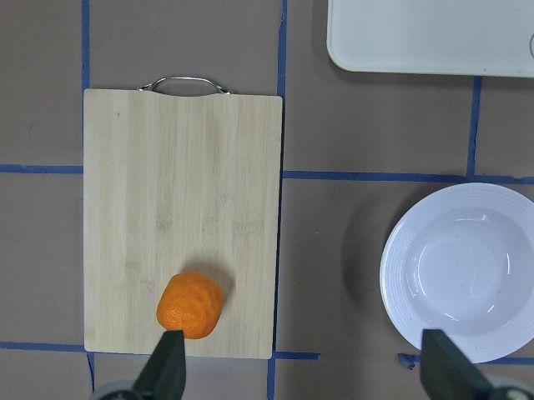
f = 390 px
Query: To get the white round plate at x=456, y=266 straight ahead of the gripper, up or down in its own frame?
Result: Move down.
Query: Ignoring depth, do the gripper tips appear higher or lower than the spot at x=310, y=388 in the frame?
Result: In the frame, the gripper tips appear higher than the spot at x=310, y=388.
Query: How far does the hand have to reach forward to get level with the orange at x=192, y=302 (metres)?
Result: 0.26 m.
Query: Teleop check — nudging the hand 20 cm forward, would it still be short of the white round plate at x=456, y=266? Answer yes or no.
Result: Yes.
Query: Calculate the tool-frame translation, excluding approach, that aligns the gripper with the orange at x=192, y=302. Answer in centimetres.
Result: It's 10 cm left and 8 cm down in the gripper's frame.
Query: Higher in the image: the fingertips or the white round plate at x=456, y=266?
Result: In the image, the white round plate at x=456, y=266 appears higher than the fingertips.
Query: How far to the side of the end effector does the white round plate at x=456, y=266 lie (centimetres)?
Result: About 23 cm right.
